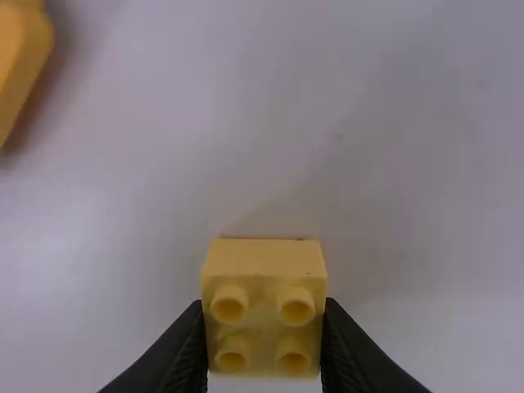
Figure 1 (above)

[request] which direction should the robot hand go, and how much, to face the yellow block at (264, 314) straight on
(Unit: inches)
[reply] left by 0.0, up by 0.5
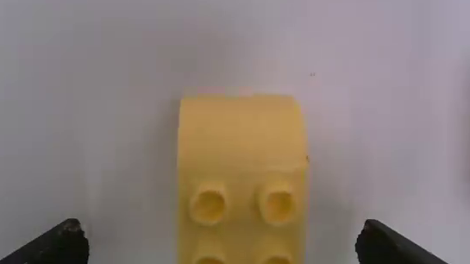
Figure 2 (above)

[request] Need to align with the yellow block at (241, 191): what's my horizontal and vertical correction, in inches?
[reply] right by 0.2, up by 1.0
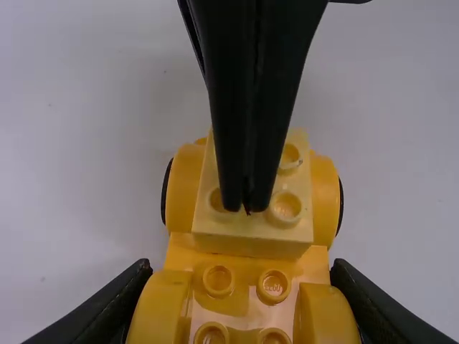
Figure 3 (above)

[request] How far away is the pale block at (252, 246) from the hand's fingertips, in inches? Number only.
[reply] 0.9
